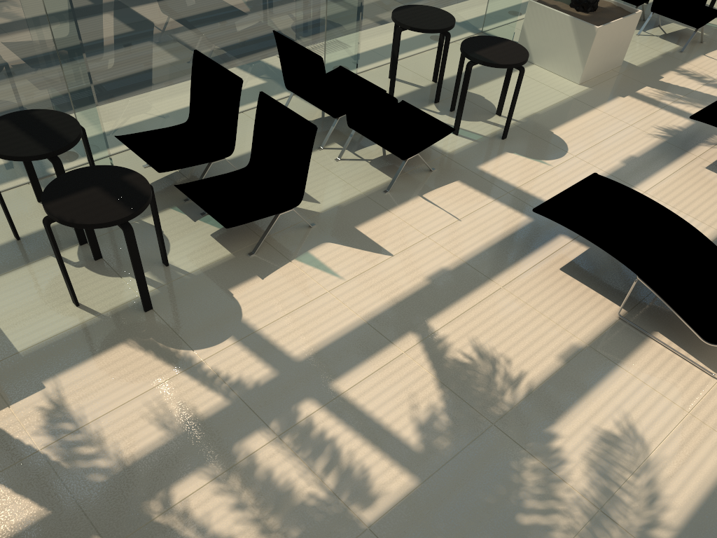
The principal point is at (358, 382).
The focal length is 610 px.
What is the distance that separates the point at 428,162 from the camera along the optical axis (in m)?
6.05

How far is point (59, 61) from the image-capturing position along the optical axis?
4904 millimetres

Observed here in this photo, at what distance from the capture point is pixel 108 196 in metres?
3.99

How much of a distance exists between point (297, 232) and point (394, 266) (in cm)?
90

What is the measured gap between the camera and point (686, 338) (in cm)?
467

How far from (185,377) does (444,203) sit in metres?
2.96

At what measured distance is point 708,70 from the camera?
26.5 feet

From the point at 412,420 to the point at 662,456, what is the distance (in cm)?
162

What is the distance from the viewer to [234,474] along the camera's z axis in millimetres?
3610

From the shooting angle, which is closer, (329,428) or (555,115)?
(329,428)

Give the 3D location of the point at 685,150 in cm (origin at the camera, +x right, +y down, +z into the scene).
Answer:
(353, -251, 661)

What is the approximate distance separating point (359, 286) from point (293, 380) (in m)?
1.08

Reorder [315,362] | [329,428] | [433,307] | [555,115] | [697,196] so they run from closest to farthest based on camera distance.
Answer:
[329,428]
[315,362]
[433,307]
[697,196]
[555,115]

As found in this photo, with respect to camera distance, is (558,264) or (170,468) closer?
(170,468)

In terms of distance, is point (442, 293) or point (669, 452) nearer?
point (669, 452)

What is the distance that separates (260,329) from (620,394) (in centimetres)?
258

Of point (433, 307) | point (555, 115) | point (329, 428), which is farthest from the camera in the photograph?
point (555, 115)

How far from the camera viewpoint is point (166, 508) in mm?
3434

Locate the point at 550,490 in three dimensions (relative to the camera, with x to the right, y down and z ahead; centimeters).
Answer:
(116, 65, 371)

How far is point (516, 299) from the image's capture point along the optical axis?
4.81 m

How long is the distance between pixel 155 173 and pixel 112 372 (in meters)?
2.40

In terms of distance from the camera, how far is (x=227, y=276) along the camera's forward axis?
4733mm

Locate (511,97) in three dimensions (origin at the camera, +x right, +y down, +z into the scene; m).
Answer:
(1.78, -3.33, 7.12)
